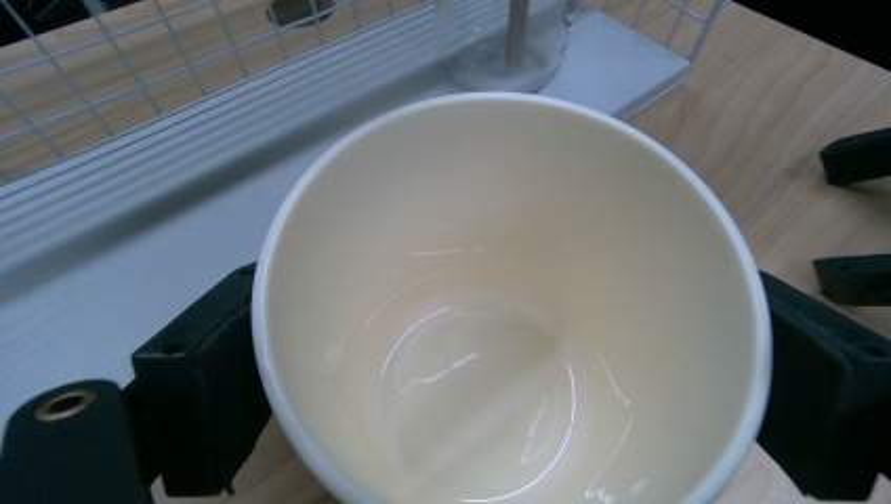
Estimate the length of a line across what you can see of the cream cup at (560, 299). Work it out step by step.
Actual size ≈ 8.1 cm
Edges: (253, 299), (765, 299)
Size in pixels = 765 - 253 = 512 px
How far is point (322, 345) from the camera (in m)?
0.09
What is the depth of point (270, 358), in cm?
6.7
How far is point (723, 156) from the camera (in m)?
0.25
